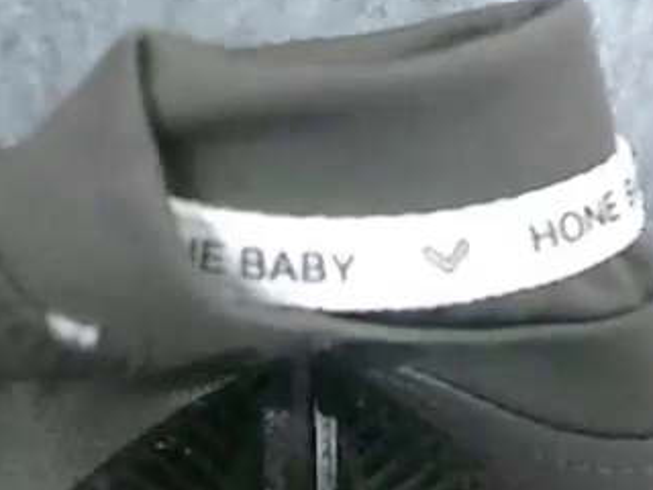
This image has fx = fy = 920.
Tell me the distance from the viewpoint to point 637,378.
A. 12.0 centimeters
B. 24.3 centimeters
A
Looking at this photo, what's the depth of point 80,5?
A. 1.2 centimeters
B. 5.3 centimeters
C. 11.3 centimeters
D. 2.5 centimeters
C
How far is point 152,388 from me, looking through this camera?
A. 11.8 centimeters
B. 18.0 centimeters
A
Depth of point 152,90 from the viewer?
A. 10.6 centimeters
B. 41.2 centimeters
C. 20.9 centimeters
A
